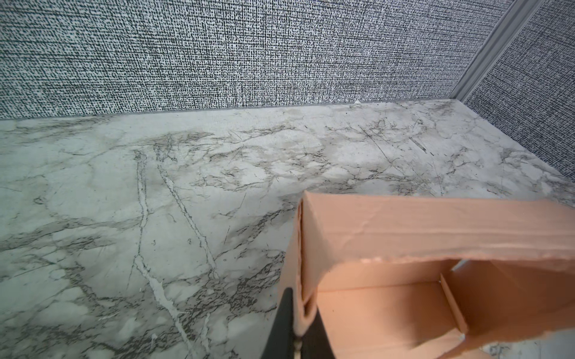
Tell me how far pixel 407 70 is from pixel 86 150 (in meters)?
0.652

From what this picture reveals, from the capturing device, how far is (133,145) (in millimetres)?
286

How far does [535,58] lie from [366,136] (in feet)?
1.578

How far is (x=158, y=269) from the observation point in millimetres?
196

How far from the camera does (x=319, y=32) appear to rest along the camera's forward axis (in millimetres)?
382

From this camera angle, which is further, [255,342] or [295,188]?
[295,188]

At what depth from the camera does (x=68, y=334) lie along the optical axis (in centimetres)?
15.8

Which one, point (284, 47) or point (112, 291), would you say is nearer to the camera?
point (112, 291)

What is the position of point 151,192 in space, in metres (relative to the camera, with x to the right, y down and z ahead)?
(-0.176, 0.010, 0.245)

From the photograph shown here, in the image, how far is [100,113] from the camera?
341 millimetres

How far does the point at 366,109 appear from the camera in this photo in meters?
0.458

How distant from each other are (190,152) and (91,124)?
154 mm

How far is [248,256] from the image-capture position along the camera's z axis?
21.8 centimetres

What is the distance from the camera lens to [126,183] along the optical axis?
24.7 centimetres

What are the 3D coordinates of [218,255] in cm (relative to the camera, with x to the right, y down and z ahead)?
(-8.3, 7.1, 21.3)

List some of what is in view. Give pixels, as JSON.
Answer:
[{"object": "box", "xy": [420, 229]}]

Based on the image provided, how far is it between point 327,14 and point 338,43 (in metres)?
0.055

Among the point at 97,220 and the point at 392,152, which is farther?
the point at 392,152
